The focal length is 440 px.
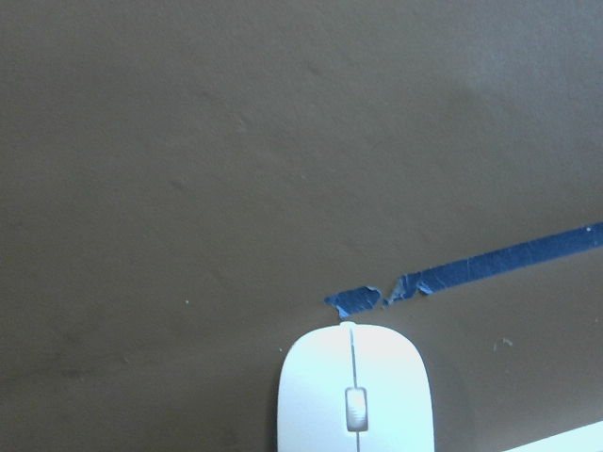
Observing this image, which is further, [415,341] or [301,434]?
[415,341]

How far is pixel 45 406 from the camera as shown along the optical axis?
0.569 feet

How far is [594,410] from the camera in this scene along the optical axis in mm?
183

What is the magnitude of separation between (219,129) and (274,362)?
94mm

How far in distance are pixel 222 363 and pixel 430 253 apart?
0.093m

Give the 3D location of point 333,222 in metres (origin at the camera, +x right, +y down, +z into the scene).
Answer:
(0.012, -0.002, 0.171)

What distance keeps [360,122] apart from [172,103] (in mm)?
71

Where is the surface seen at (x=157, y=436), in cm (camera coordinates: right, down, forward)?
(-5.8, 8.4, 17.7)

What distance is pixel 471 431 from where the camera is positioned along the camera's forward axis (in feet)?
0.598

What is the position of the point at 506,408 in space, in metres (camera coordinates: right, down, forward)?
(0.085, 0.075, 0.182)

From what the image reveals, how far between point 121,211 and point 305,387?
0.095 m

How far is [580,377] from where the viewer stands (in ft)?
0.595

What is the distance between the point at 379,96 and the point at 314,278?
74 millimetres

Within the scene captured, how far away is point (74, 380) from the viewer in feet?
0.568

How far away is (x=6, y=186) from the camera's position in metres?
0.164

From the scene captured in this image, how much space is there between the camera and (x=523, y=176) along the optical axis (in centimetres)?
17.2

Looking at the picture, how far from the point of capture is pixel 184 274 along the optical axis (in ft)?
0.559

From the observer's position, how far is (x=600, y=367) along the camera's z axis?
18.1 cm

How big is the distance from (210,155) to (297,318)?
7.2 centimetres
